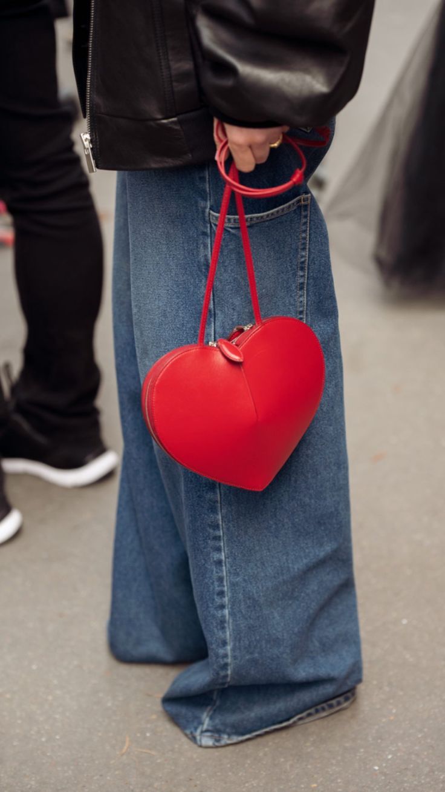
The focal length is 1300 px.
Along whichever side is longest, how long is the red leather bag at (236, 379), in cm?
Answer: about 45.0 cm
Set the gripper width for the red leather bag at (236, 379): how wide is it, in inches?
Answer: about 8.7 in
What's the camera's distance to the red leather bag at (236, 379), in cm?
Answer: about 166.2 cm
